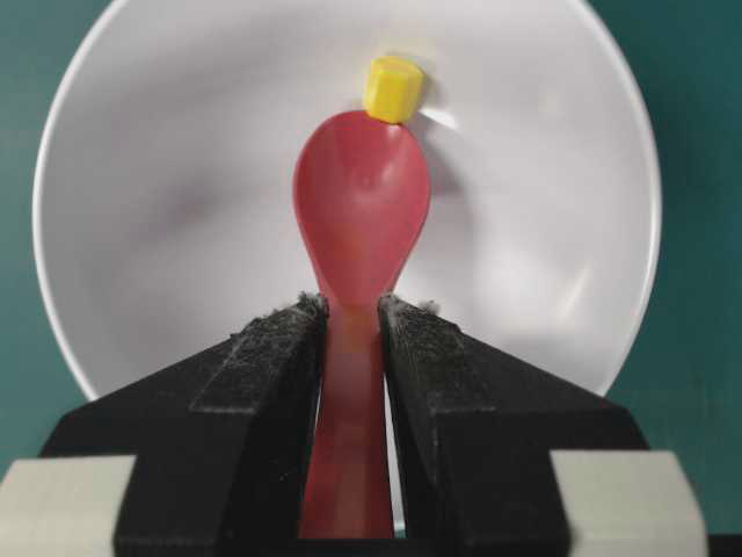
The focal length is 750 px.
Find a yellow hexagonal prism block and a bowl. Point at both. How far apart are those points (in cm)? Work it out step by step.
Yellow hexagonal prism block: at (394, 88), depth: about 20.8 cm
Bowl: at (151, 174), depth: about 21.4 cm
Difference across the image: about 7.2 cm
Depth difference = 21.4 - 20.8 = 0.6 cm
Straight-line distance = sqrt(difference across the image^2 + depth difference^2) = sqrt(7.2^2 + 0.6^2) = 7.2 cm
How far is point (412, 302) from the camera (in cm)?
23.7
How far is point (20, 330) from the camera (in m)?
0.258
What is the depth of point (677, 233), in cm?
24.6
